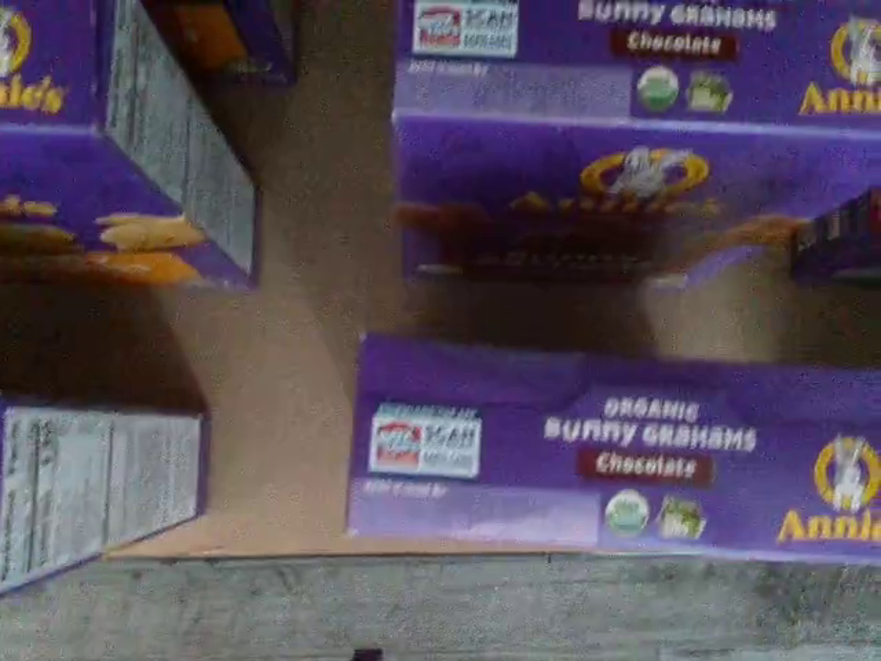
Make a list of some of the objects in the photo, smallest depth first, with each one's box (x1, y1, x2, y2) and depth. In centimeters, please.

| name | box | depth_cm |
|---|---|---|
| purple cracker box | [348, 336, 881, 565] | 18.7 |
| purple cracker box | [394, 0, 881, 285] | 20.8 |
| purple cracker box | [0, 0, 256, 286] | 22.1 |
| purple cracker box | [0, 397, 208, 595] | 23.2 |
| purple cracker box | [146, 0, 299, 85] | 35.1 |
| purple cracker box | [793, 190, 881, 284] | 35.6 |

